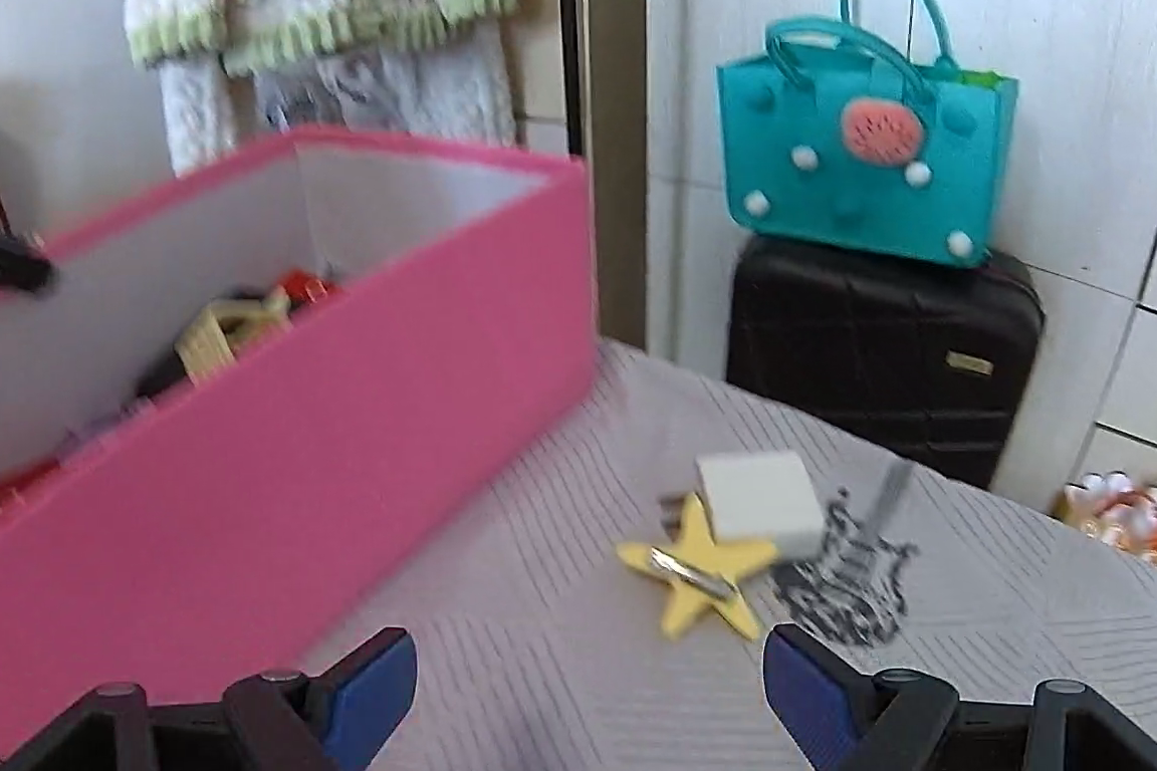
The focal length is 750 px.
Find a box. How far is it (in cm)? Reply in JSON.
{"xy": [208, 536], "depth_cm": 18.5}
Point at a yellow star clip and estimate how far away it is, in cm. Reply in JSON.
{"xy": [727, 563], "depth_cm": 25.1}
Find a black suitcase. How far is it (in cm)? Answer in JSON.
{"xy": [911, 359], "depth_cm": 75.3}
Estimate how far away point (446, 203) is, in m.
0.338
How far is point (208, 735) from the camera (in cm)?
8.2
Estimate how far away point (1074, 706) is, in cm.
7.7
